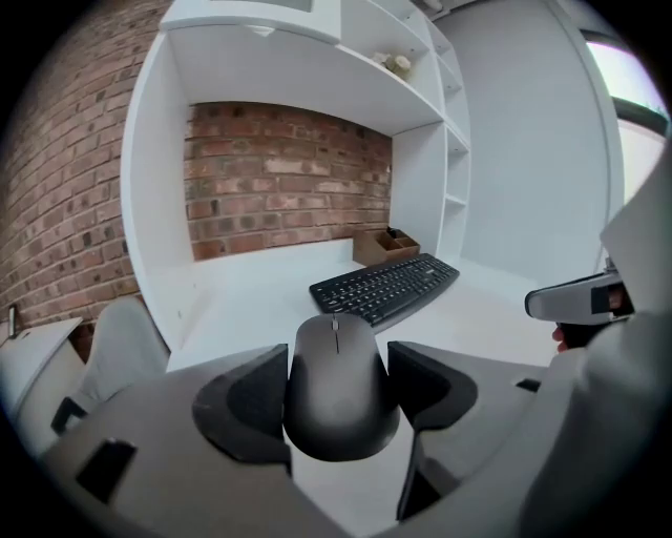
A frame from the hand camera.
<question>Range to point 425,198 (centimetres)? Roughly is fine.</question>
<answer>49</answer>
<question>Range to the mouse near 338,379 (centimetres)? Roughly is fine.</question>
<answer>7</answer>
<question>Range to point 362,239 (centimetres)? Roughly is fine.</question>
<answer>53</answer>
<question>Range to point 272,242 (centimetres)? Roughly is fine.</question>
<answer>51</answer>
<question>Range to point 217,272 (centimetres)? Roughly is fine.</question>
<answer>37</answer>
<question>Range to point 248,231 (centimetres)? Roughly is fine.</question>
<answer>46</answer>
